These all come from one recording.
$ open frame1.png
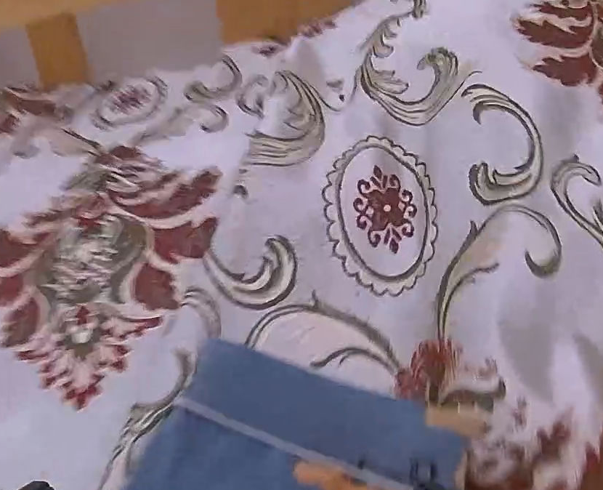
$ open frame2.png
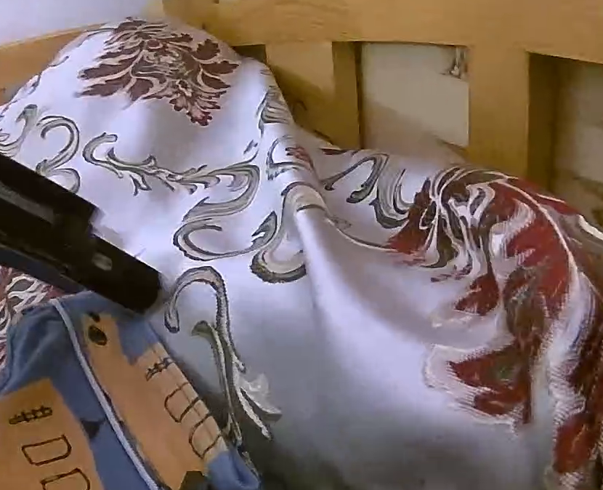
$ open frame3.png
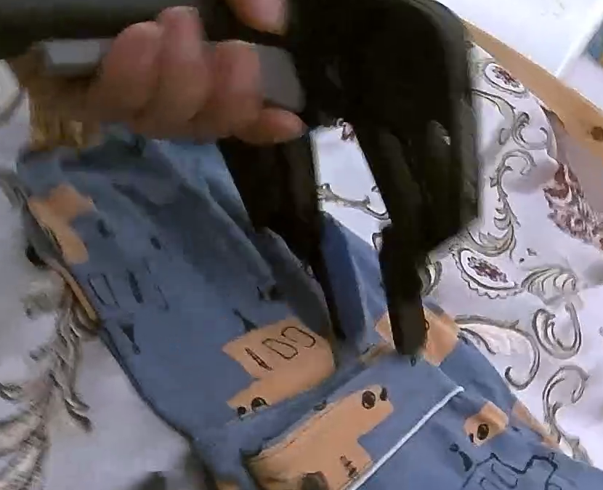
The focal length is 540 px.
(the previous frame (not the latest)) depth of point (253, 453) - 15 cm.
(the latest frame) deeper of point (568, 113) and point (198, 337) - Point (568, 113).
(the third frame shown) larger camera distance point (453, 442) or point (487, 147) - Point (487, 147).
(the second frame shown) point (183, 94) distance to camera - 44 cm.
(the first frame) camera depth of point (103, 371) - 26 cm.
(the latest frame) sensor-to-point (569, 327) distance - 38 cm.
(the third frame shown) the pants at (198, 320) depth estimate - 23 cm.
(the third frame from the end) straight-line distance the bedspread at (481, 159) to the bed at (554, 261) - 7 cm.
